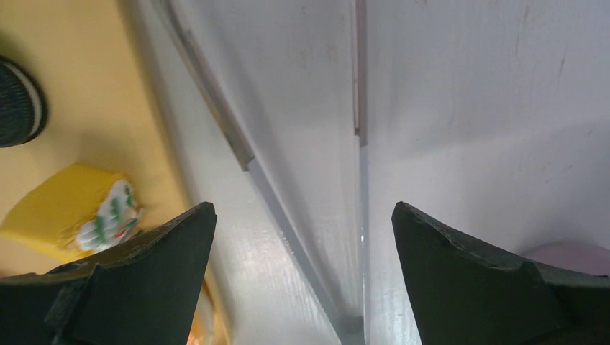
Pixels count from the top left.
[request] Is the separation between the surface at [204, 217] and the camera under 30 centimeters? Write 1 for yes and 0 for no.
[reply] 1
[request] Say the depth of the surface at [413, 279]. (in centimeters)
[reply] approximately 12.2 centimeters
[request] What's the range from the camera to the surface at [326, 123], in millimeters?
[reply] approximately 162 millimeters
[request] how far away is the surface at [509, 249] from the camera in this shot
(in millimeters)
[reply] approximately 187 millimeters
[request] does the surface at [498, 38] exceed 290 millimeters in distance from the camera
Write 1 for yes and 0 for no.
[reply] 0
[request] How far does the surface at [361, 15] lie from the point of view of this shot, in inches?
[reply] approximately 5.7 inches
